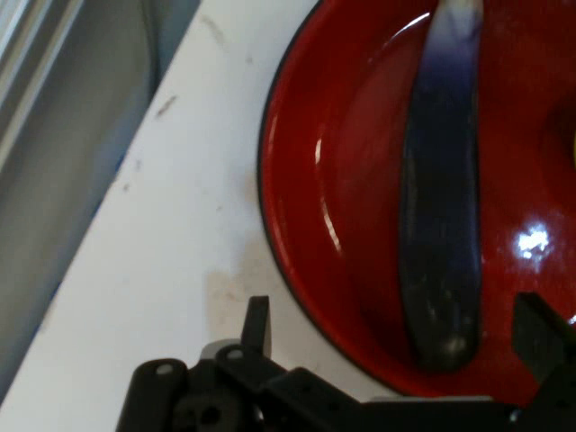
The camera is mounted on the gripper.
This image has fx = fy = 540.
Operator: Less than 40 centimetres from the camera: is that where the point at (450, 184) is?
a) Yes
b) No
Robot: a
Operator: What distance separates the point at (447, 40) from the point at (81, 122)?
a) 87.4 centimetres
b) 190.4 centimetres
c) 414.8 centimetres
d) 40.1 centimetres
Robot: d
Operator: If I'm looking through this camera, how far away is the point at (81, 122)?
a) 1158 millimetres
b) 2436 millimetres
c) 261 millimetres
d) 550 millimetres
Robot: d
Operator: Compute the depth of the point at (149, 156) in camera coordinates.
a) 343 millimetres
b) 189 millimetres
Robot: a
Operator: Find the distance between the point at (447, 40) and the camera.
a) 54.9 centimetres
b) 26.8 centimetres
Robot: b
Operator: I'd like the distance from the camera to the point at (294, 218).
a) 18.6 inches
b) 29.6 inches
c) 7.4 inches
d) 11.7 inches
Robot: d
